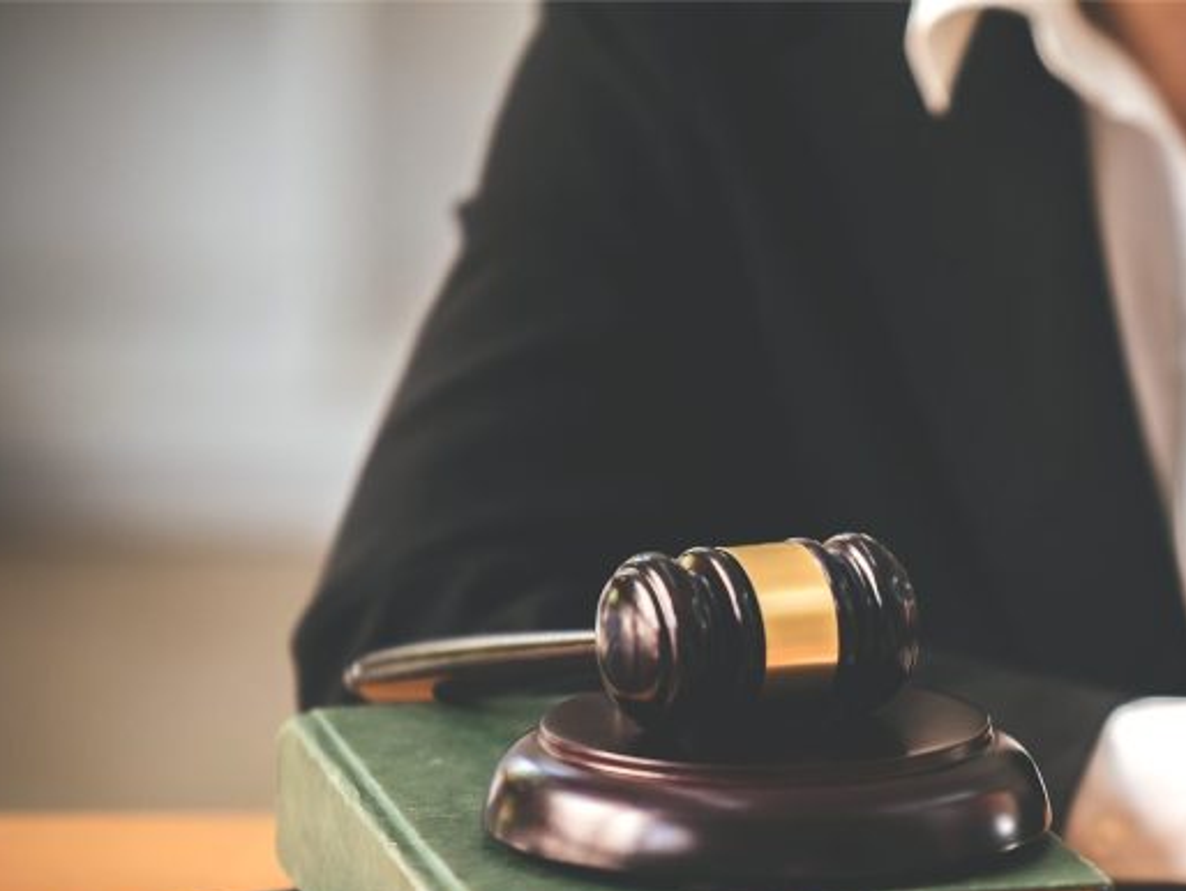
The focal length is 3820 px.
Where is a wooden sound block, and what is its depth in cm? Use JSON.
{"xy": [774, 795], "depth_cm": 86.2}
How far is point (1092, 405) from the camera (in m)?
1.454
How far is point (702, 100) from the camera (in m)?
1.452
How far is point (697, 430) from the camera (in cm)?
145.9
